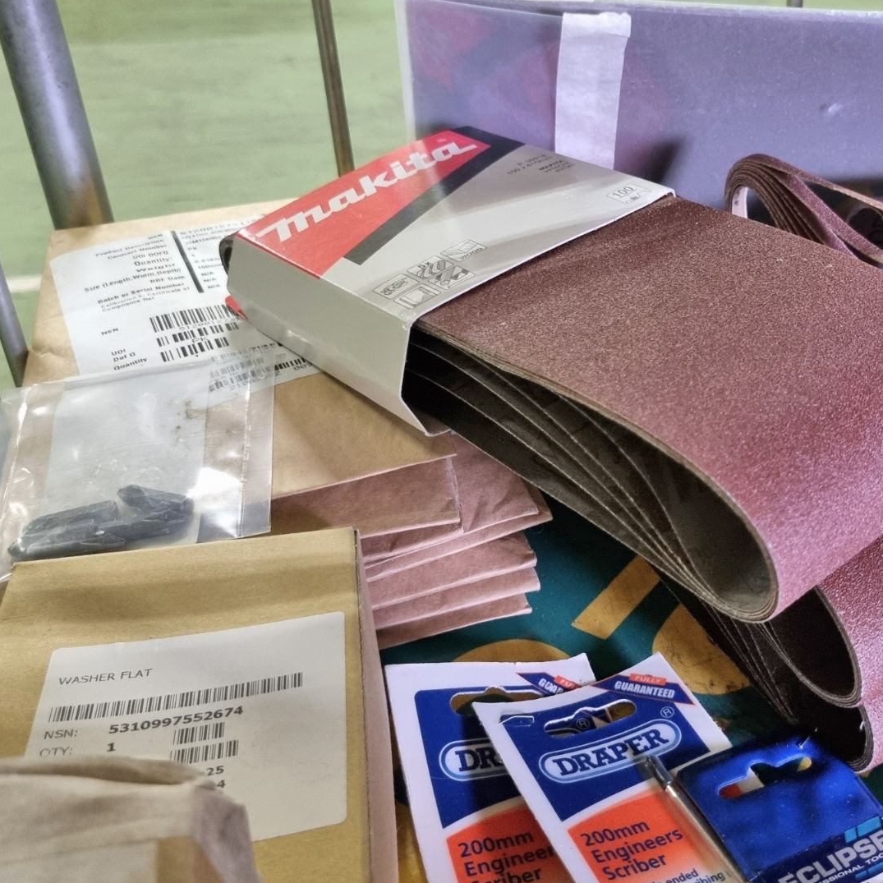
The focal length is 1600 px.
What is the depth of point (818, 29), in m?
0.573
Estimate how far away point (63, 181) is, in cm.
65.4
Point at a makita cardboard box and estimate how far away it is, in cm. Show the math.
Position in the image: (411, 245)
Opposite edges: (246, 315), (659, 185)
Span in the image = sqrt((659 - 246)**2 + (315 - 185)**2) = 433 px
Physical span ~ 14.5 cm
Depth = focal length * physical span / span in the image = 1600 * 14.5 / 433 = 53.6 cm
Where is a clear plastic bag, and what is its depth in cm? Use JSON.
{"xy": [123, 464], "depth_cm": 51.2}
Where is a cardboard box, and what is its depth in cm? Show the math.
Position in the image: (303, 404)
Opposite edges: (48, 259), (433, 461)
Span in the image = sqrt((433 - 48)**2 + (461 - 259)**2) = 435 px
Physical span ~ 14.2 cm
Depth = focal length * physical span / span in the image = 1600 * 14.2 / 435 = 52.2 cm
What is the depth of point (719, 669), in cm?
51.0
